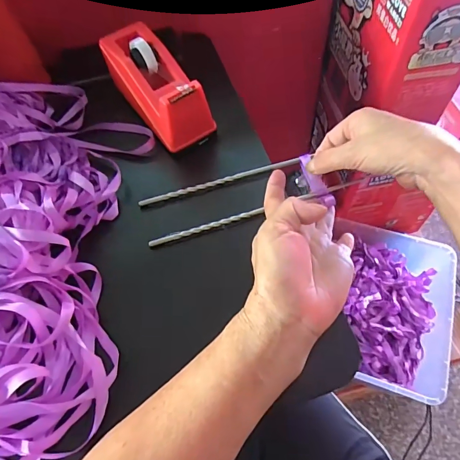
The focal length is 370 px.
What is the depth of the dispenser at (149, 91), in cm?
40.6
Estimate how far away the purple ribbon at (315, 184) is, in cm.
37.4
